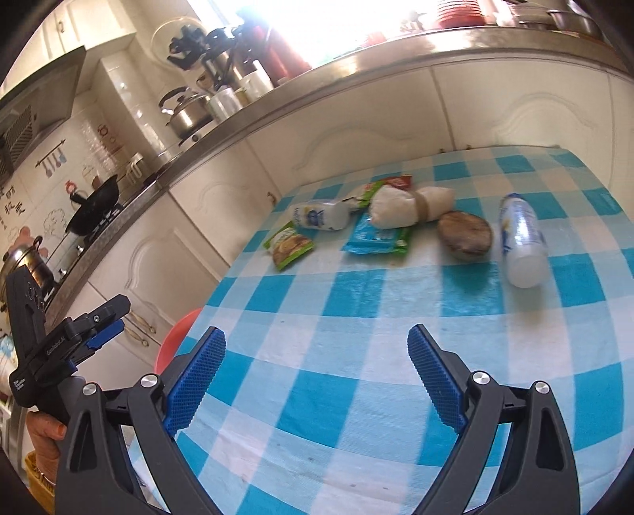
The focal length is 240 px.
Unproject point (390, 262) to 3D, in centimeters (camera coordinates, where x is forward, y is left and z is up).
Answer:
(24.1, -7.3, 0.0)

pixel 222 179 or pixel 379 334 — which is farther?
pixel 222 179

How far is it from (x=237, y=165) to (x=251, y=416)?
541 mm

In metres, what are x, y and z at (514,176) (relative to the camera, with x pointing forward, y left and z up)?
(0.240, -0.271, 0.118)

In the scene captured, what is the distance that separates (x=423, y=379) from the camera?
0.088 m

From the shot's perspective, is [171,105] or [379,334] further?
[171,105]

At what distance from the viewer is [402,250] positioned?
0.237 metres

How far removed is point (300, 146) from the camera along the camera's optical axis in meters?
0.457

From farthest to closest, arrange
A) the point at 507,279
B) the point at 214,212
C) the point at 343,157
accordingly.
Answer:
the point at 214,212
the point at 343,157
the point at 507,279

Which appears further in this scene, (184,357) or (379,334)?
(379,334)

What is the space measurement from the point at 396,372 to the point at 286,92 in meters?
0.445

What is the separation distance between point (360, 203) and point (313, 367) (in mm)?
207

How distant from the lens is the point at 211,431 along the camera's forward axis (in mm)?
176

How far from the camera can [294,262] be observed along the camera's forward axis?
0.316m

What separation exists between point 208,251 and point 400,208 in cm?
78.9

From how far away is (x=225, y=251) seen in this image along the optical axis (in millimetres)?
854

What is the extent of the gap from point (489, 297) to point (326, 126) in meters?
0.395

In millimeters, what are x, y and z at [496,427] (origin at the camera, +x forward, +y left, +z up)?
(42, -50, -46)

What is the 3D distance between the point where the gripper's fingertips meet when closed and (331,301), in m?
0.111

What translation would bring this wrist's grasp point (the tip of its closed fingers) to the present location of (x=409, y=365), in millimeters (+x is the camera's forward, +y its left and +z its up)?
(28, -65, -39)

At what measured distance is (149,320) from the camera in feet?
2.058

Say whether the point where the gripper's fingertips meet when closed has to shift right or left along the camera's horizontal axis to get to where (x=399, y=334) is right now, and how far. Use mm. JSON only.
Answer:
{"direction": "right", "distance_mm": 63}

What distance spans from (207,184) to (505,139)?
2.371 ft

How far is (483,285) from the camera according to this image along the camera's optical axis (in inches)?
6.79

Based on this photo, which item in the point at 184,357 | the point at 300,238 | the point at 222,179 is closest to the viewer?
the point at 184,357

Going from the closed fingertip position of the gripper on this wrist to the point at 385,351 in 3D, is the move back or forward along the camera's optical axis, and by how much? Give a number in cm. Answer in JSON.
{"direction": "forward", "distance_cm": 4.6}

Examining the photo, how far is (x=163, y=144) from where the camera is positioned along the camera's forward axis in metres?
0.891
